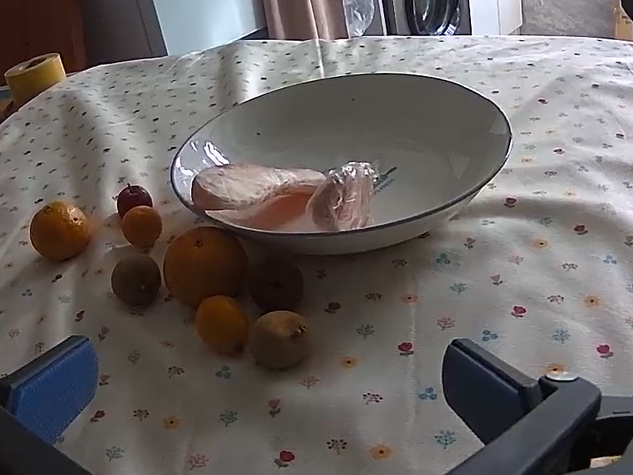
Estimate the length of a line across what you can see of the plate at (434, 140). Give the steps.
True size ~ 19.4 cm
Edge pixels: (172, 186), (509, 144)
Size in pixels = sqrt((509 - 172)**2 + (186 - 144)**2) = 340 px
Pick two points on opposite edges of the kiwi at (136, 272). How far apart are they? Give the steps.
True size ~ 2.9 cm
Edge pixels: (136, 253), (136, 307)
Size in pixels = 307 - 253 = 54 px
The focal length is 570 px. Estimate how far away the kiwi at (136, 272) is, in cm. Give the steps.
Distance = focal length * true size / size in pixels = 570 * 2.9 / 54 = 30.6 cm
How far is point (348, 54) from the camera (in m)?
0.597
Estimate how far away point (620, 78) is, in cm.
42.2
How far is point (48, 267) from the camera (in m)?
0.350
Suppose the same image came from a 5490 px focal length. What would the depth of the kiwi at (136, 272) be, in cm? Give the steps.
Distance = focal length * true size / size in pixels = 5490 * 2.9 / 54 = 294.8 cm
